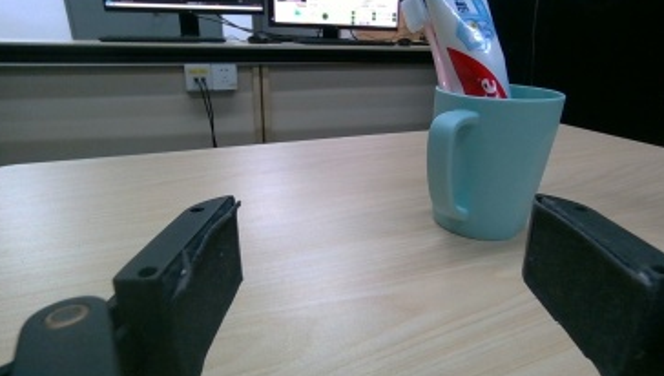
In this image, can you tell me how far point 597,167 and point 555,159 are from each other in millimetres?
45

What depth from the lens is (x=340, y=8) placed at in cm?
173.4

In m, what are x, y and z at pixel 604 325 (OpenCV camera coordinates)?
(0.049, 0.025, 0.069)

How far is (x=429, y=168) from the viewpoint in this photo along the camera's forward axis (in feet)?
0.814

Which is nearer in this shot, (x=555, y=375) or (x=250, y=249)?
(x=555, y=375)

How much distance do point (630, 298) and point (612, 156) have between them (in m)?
0.527

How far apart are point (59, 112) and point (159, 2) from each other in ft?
1.936

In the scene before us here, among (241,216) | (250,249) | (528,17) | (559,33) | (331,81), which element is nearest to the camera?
(250,249)

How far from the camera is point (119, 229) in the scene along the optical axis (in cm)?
29.3

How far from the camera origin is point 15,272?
24.0 centimetres

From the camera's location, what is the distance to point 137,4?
1.515 m

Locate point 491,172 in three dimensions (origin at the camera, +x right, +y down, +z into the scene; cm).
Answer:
(10.5, -1.0, 25.6)

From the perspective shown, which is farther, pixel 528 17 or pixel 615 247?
pixel 528 17

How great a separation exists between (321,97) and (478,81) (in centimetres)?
134.4

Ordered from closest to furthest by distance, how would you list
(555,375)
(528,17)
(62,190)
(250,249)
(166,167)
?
(555,375), (250,249), (62,190), (166,167), (528,17)

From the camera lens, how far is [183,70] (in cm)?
132.1

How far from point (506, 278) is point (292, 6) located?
1686mm

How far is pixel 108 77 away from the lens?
1254mm

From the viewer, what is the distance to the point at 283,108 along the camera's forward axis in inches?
60.29

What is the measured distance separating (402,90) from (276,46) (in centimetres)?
69.9

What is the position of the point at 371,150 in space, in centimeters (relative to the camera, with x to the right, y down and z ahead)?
(5.0, -4.7, 49.8)

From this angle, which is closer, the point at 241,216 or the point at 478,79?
the point at 478,79

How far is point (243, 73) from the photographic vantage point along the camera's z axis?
4.636ft
